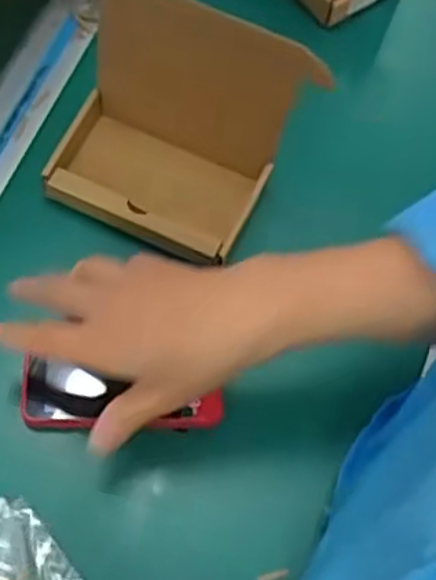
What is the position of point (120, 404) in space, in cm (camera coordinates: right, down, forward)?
(-5.0, 5.9, 42.0)

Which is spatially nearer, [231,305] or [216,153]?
[231,305]

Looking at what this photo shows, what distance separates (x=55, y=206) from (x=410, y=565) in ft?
1.232

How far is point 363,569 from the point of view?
291 millimetres

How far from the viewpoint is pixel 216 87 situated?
524 mm

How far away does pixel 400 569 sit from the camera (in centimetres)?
26.0

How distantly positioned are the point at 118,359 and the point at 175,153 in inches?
8.47

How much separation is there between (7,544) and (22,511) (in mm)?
20

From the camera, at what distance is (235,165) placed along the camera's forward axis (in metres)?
0.578

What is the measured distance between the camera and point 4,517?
472mm

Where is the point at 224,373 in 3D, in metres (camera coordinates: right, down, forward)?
(0.003, 0.040, 0.403)

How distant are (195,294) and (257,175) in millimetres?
185

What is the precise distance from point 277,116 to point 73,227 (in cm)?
15.3

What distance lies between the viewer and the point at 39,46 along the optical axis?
1.991 feet

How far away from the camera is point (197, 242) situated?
531mm

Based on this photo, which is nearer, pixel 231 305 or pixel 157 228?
pixel 231 305

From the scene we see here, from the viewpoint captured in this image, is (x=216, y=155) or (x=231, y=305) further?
(x=216, y=155)

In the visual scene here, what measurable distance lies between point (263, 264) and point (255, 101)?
15.4cm

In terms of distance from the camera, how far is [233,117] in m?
0.541

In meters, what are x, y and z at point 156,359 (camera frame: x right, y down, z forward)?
(-0.031, 0.035, 0.415)

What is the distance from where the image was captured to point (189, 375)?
0.407m
